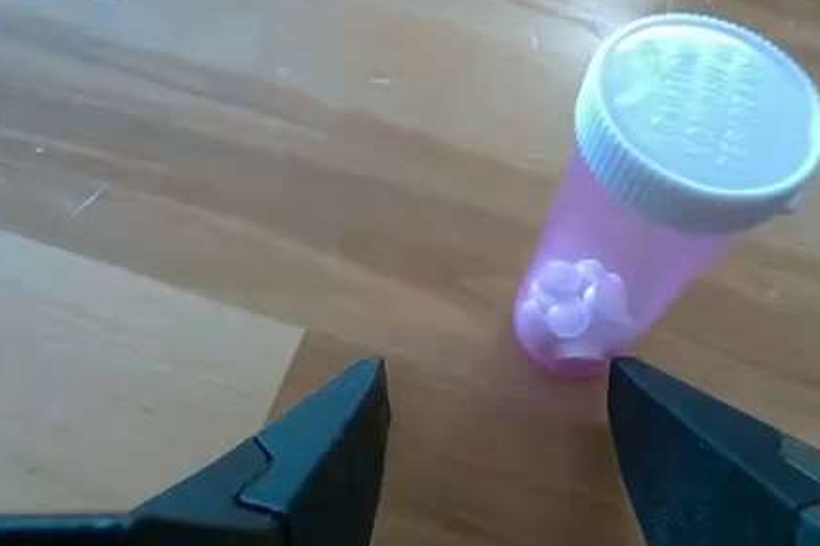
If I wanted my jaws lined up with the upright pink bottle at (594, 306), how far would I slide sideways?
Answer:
1.1 cm right
